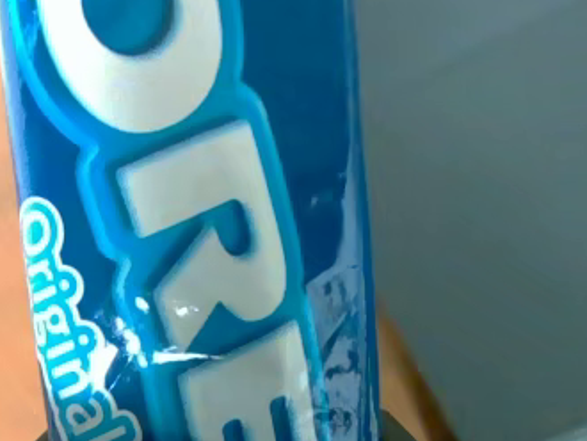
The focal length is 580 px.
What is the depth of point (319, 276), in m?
0.068
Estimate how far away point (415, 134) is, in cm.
25.9
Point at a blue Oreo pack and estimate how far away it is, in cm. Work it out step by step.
Position in the image: (176, 15)
Edges: (24, 246), (366, 222)
Size in the image = √((366 - 24)² + (246 - 222)²) = 343 px
Real size ≈ 4.0 cm
Depth = focal length × real size / size in the image = 580 × 4.0 / 343 = 6.8 cm
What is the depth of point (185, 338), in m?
0.064
